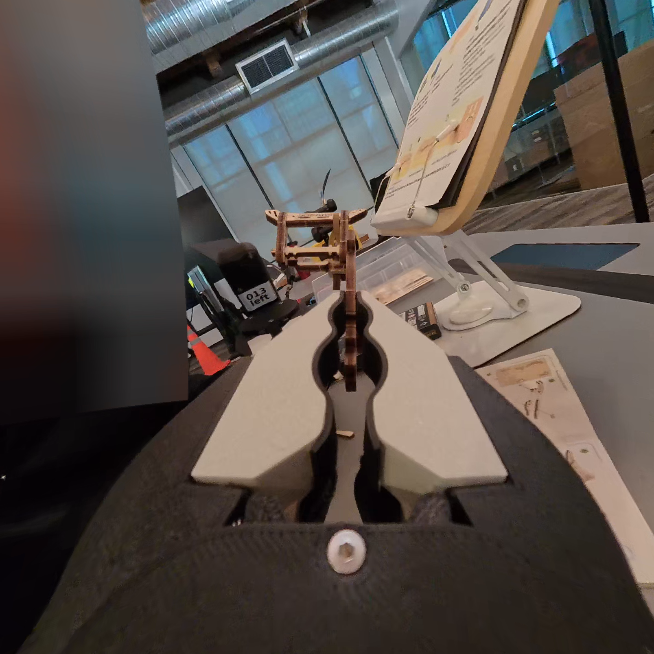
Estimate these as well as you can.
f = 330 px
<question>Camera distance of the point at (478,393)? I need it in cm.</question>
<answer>8</answer>
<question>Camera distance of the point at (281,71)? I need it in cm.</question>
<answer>404</answer>
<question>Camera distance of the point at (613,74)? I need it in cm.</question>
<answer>126</answer>
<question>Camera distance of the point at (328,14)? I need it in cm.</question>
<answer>434</answer>
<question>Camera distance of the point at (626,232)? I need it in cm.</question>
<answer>44</answer>
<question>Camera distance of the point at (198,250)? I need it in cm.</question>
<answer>113</answer>
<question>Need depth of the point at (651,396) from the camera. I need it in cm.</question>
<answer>21</answer>
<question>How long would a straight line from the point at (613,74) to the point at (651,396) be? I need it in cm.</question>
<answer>180</answer>
